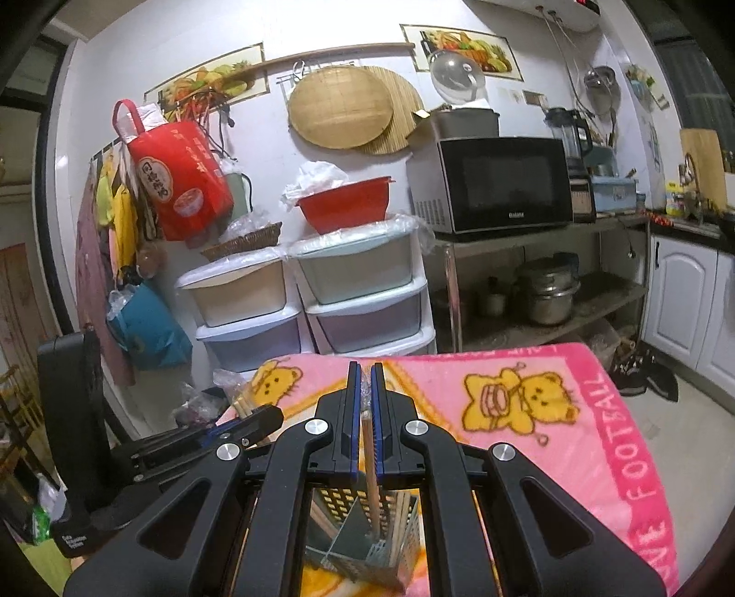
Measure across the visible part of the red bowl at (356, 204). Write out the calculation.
True size ≈ 23.7 cm
Edge pixels: (304, 216), (388, 196)
Apparent size = √((388 − 304)² + (216 − 196)²) = 86 px
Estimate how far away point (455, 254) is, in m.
0.684
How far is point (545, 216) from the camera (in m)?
0.649
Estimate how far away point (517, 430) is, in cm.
35.7
